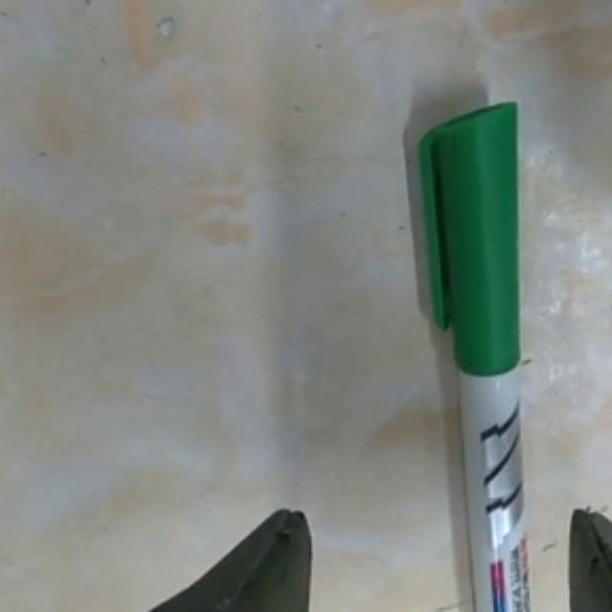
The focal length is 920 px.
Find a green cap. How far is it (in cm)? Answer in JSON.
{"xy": [471, 147], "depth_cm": 13.5}
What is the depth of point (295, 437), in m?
0.159
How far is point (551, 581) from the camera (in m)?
0.186
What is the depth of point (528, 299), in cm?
15.8
